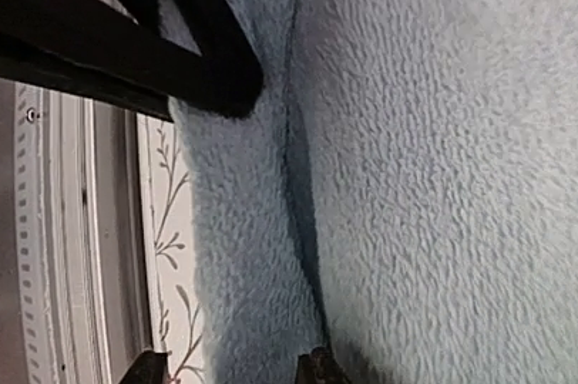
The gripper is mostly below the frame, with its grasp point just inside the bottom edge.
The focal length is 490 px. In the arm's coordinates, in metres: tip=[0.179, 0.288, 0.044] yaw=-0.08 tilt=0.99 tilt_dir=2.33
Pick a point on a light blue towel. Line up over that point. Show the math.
Light blue towel: at (443, 192)
Spot straight below the gripper: (271, 357)
Gap right in the picture ≈ 0.033 m
Gap up in the picture ≈ 0.036 m
Picture right, in the arm's axes = (cos(yaw), sin(yaw)) = (cos(-0.08), sin(-0.08)) = (0.997, -0.080)
Picture up, in the arm's axes = (-sin(yaw), cos(yaw)) = (0.080, 0.997)
Move = gap right * picture right + gap up * picture up = 0.033 * (0.997, -0.080) + 0.036 * (0.080, 0.997) = (0.036, 0.033) m
Goal = tip + move = (0.179, 0.288) + (0.036, 0.033) = (0.215, 0.321) m
Distance to move = sqrt(0.036^2 + 0.033^2) = 0.049 m
Lined up to begin with (within 0.02 m)? 0.049 >= 0.02, so no
